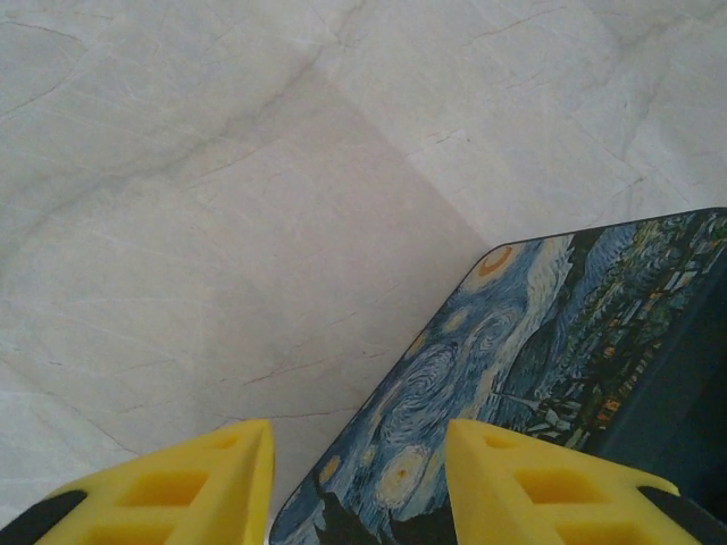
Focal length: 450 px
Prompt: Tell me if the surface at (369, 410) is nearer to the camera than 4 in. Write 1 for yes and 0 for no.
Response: 0

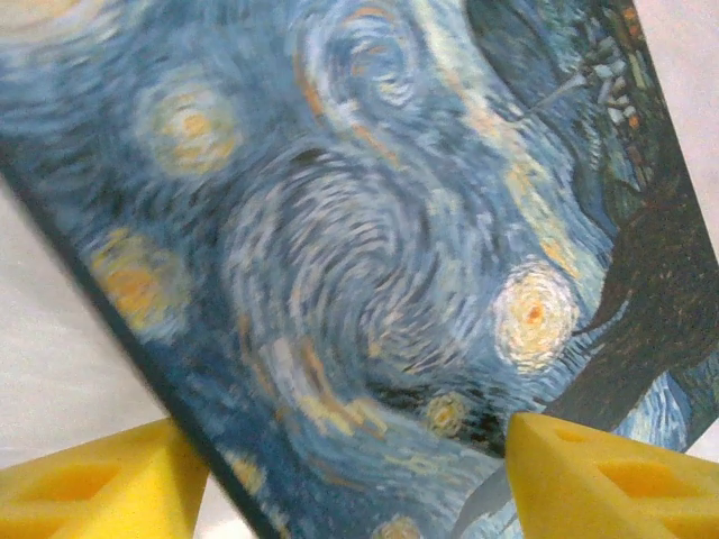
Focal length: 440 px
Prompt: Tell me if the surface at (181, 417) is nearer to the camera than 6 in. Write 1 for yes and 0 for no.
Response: 1

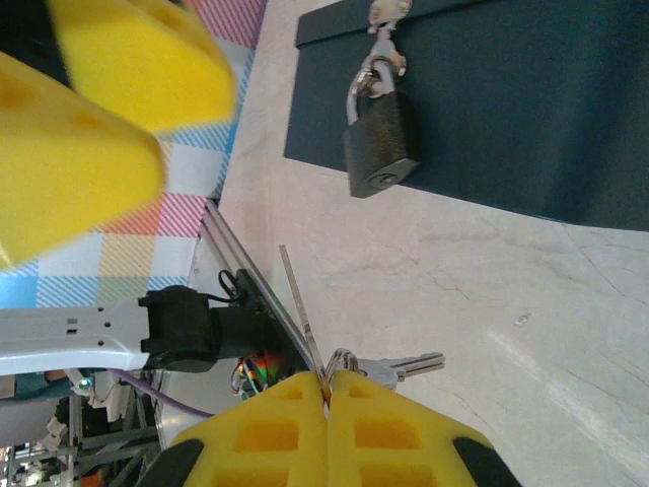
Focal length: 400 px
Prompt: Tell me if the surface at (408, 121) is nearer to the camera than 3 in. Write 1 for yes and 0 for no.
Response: 0

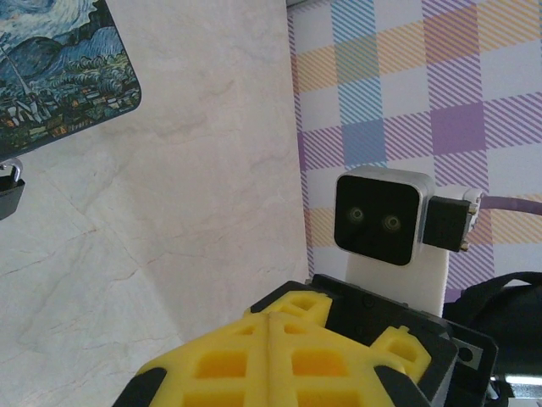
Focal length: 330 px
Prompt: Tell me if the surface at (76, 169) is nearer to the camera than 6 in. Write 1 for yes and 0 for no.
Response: 0

